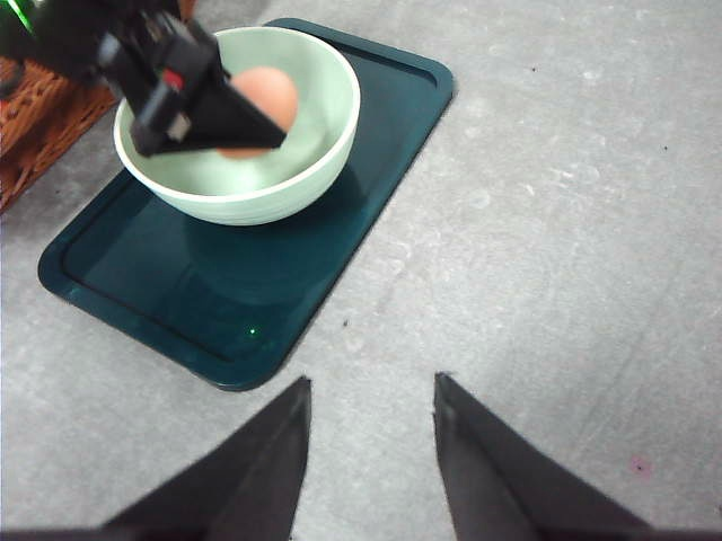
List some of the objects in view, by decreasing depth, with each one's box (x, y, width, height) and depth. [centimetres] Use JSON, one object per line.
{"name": "brown wicker basket", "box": [0, 0, 195, 213], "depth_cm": 28.8}
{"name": "dark green tray", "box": [38, 19, 414, 371], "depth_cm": 28.3}
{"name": "light green bowl", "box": [114, 27, 246, 198], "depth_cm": 26.5}

